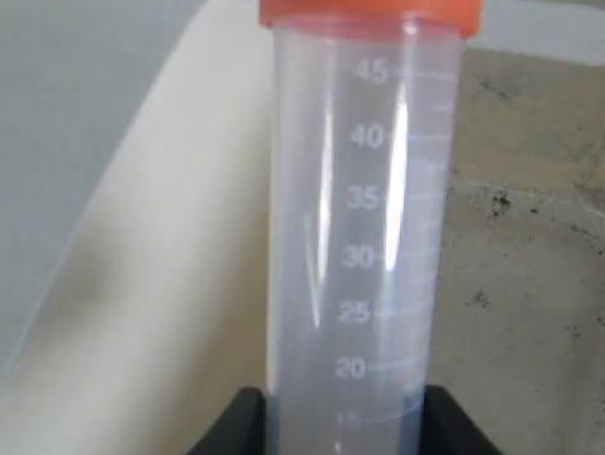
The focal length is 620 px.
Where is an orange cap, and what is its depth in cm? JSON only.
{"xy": [462, 14], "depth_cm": 9.2}
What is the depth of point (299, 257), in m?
0.105
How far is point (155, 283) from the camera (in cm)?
20.7
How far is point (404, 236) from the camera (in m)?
0.102
